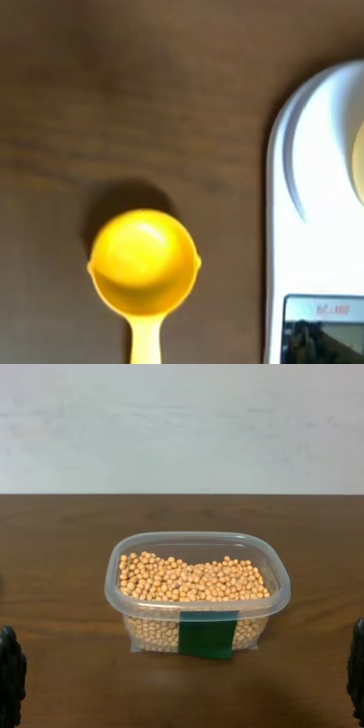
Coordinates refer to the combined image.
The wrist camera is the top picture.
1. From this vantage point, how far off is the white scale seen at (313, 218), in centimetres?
I'd estimate 31 cm.
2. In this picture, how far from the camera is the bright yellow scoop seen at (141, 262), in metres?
I'd say 0.31 m.
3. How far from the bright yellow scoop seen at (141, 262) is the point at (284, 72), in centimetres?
Looks like 17 cm.
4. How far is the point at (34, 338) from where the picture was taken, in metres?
Its depth is about 0.28 m.
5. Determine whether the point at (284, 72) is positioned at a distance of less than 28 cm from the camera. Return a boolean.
False
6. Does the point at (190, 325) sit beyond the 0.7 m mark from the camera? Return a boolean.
False
